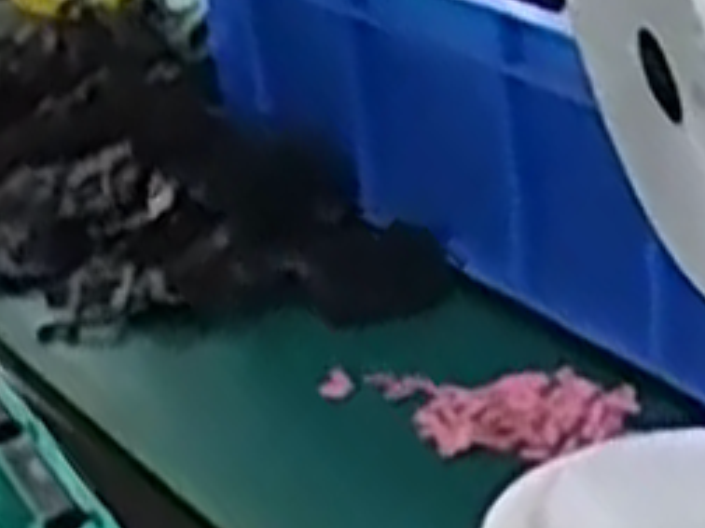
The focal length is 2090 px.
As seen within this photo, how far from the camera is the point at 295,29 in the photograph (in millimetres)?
1057

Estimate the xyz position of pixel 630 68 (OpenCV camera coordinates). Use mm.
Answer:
(89, -63, 665)

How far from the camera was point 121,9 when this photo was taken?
4.228ft

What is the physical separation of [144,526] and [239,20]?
27.9cm

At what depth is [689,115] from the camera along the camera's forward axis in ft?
2.06

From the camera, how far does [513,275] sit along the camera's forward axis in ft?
3.15

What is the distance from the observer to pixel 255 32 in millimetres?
1085

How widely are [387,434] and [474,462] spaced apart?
0.06 m

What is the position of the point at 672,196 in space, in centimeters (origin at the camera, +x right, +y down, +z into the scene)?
(10.1, -2.1, 65.6)

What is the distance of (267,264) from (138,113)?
0.586 feet

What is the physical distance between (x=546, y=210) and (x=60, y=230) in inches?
10.84

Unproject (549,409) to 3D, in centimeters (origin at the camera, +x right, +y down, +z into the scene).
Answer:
(8.2, 6.1, 86.8)

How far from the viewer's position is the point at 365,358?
3.126ft

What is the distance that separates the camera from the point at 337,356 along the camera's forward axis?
0.95m

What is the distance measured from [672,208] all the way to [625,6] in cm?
6.5

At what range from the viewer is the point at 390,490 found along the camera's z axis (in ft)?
2.94

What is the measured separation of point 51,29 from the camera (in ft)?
4.19
